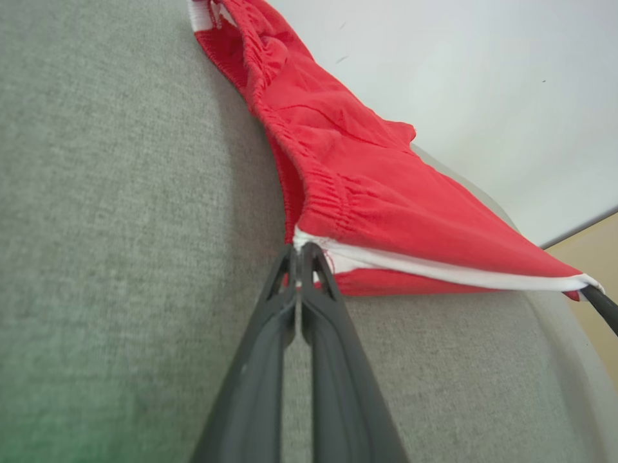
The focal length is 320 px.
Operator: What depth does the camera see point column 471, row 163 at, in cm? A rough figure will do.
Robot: 73 centimetres.
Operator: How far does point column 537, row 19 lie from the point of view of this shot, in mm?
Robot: 506 millimetres.
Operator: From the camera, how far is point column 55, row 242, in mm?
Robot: 80 millimetres.
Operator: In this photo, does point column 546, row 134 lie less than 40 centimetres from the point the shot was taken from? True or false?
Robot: False.
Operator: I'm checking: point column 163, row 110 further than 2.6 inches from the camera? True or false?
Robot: True.
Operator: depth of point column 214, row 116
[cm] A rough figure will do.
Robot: 16 centimetres.
